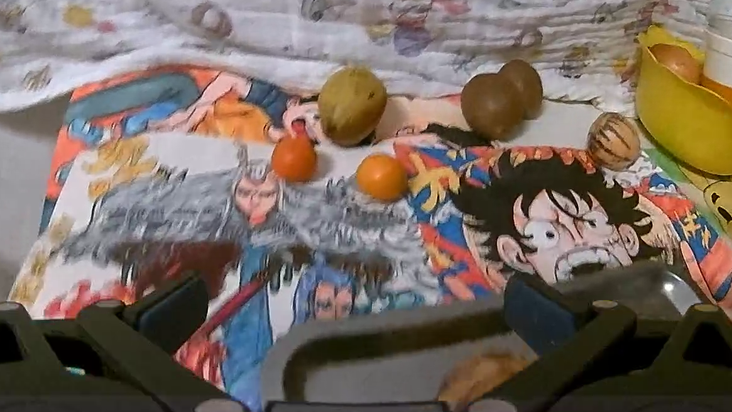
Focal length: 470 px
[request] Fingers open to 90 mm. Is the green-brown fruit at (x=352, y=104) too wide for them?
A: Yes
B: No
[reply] B: No
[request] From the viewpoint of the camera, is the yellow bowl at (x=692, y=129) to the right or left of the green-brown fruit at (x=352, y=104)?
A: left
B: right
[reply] B: right
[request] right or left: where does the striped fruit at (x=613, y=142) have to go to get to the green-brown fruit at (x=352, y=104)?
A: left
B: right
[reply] A: left
